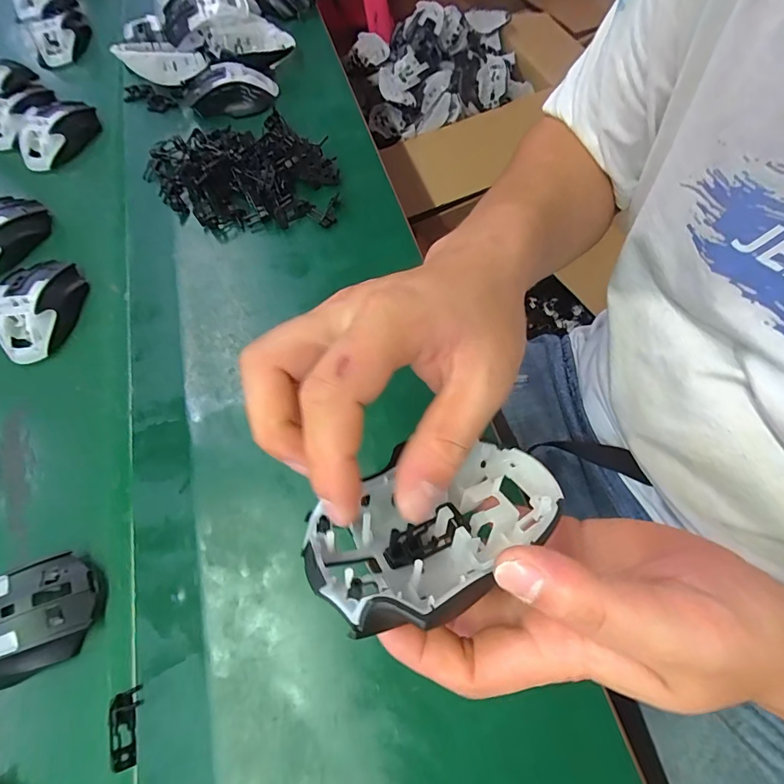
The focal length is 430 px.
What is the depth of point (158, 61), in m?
0.537
